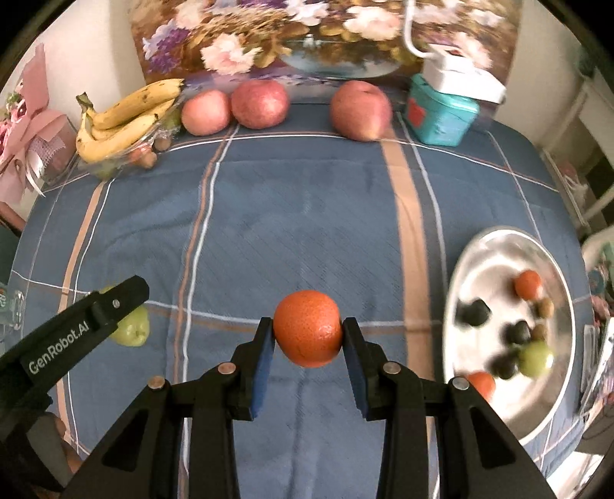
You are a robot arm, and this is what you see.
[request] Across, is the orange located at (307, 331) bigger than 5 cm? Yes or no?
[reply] No.
